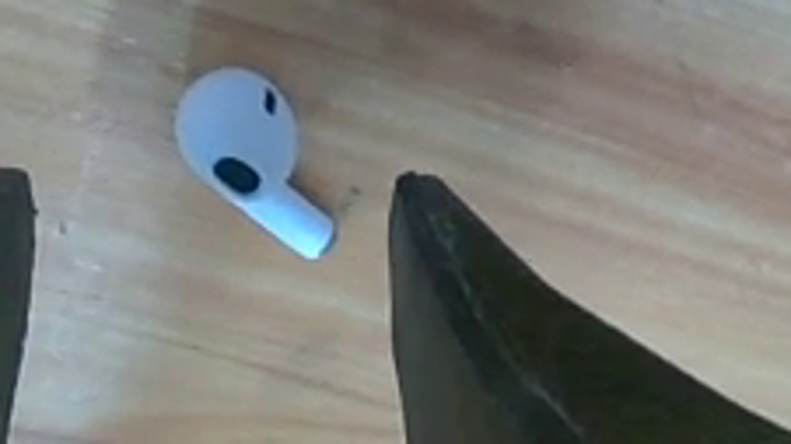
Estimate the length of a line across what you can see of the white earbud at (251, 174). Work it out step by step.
True size ≈ 1.1 cm
Endpoints: (228, 198), (295, 131)
Size in the image = √((295 - 228)² + (198 - 131)²) = 95 px
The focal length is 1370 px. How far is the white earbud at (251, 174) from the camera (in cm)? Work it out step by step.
Distance = focal length × true size / size in the image = 1370 × 1.1 / 95 = 15.9 cm
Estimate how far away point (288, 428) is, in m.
0.205
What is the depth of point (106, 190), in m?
0.178
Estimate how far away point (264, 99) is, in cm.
16.2
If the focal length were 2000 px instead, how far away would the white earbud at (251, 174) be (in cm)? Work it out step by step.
Distance = focal length × true size / size in the image = 2000 × 1.1 / 95 = 23.2 cm
